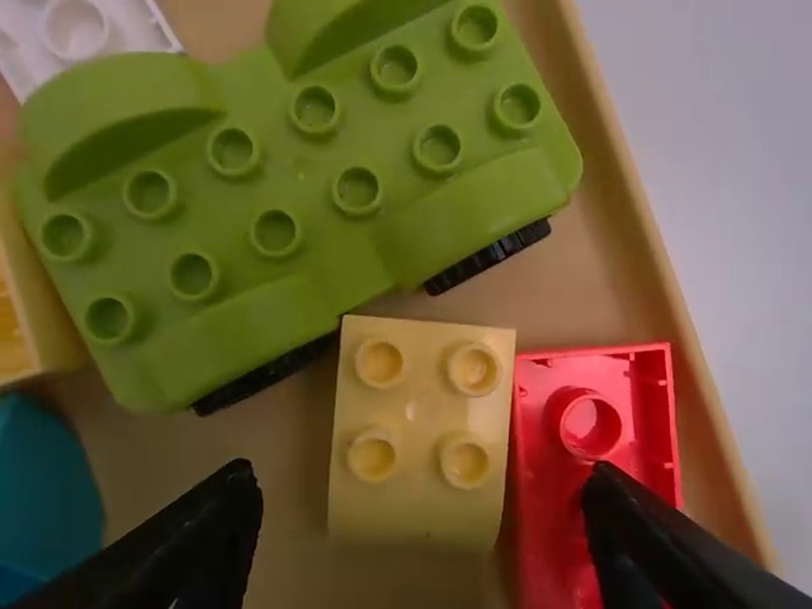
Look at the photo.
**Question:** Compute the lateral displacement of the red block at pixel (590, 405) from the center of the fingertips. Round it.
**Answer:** 4 cm to the right

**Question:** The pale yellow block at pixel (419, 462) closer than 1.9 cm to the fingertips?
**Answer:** yes

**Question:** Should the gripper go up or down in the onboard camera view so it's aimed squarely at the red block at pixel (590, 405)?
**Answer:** up

